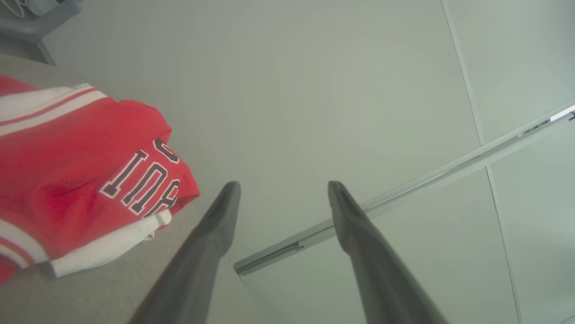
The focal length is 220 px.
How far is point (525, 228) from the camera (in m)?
0.81
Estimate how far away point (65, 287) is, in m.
0.17
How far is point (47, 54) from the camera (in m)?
0.62
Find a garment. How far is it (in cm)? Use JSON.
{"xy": [68, 180], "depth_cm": 16.0}
